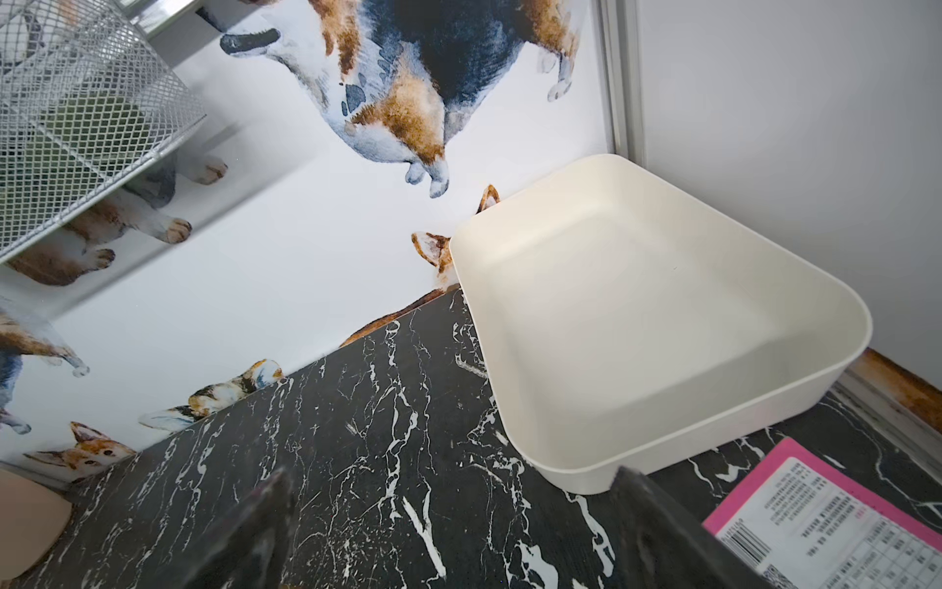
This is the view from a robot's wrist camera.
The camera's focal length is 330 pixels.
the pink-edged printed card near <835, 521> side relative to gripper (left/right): Right
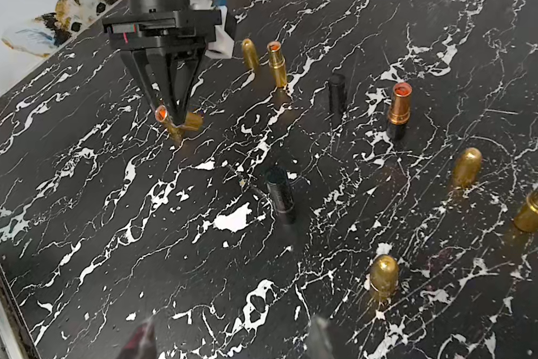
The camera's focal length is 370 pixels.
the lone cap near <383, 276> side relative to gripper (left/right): Right
